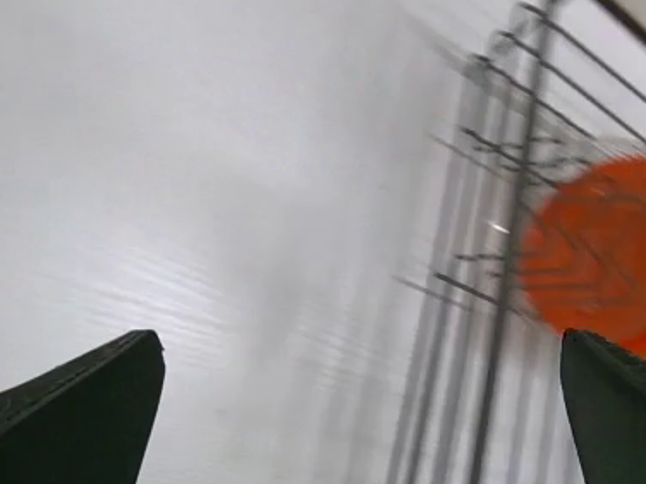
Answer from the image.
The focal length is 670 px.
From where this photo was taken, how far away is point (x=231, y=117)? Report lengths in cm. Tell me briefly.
From where the picture was taken, point (x=231, y=117) is about 40 cm away.

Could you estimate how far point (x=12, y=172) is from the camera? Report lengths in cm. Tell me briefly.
Along the camera's viewing axis, point (x=12, y=172) is 33 cm out.

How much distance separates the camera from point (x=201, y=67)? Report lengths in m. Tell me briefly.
The z-distance from the camera to point (x=201, y=67) is 0.39 m.

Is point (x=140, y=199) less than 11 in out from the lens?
No.

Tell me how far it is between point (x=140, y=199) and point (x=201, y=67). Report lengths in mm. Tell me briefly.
Going straight from point (x=140, y=199) to point (x=201, y=67) covers 87 mm.

